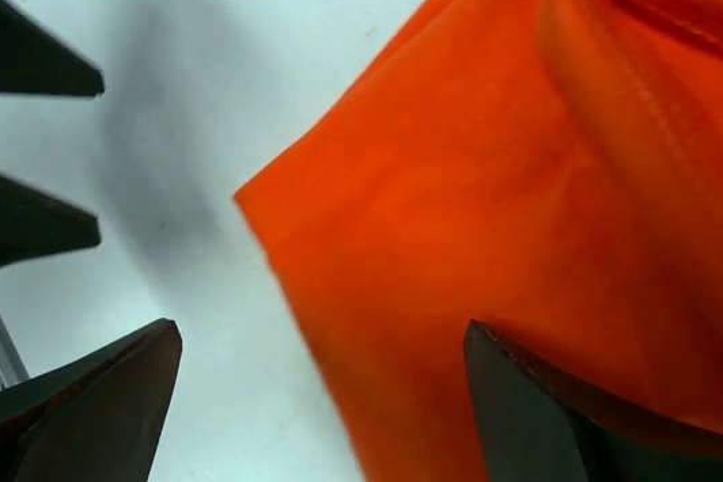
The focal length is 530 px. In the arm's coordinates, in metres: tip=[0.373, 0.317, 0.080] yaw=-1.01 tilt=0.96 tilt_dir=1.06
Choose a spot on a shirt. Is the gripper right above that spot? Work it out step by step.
Shirt: pixel (521, 211)
Spot straight below the gripper: (393, 313)
Error right in the picture: about 0.041 m
Error up in the picture: about 0.035 m
Picture right, in the arm's axes = (cos(yaw), sin(yaw)) = (cos(-1.01), sin(-1.01)) = (0.532, -0.847)
Picture up, in the arm's axes = (-sin(yaw), cos(yaw)) = (0.847, 0.532)
Move = error right * picture right + error up * picture up = 0.041 * (0.532, -0.847) + 0.035 * (0.847, 0.532) = (0.051, -0.016) m
New position = tip + move = (0.373, 0.317) + (0.051, -0.016) = (0.424, 0.301) m
Length of the move = sqrt(0.051^2 + (-0.016)^2) = 0.053 m
Lined up (within 0.02 m)? 0.053 >= 0.02, so no
